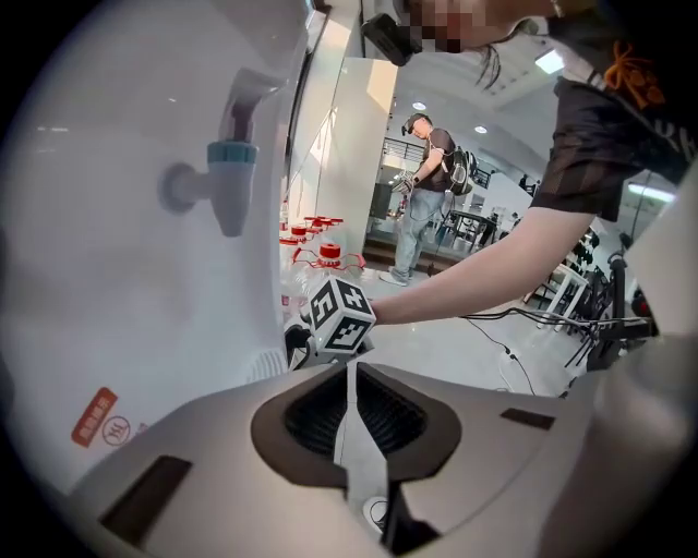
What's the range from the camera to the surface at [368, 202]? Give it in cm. The range from the camera to the surface at [368, 202] is 118.2 centimetres.
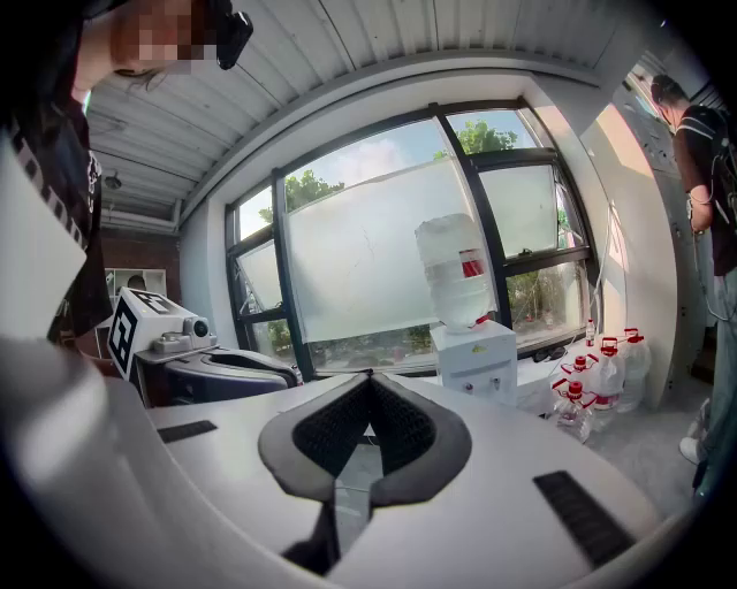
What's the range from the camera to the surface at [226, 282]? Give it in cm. The range from the camera to the surface at [226, 282] is 171.6 centimetres.
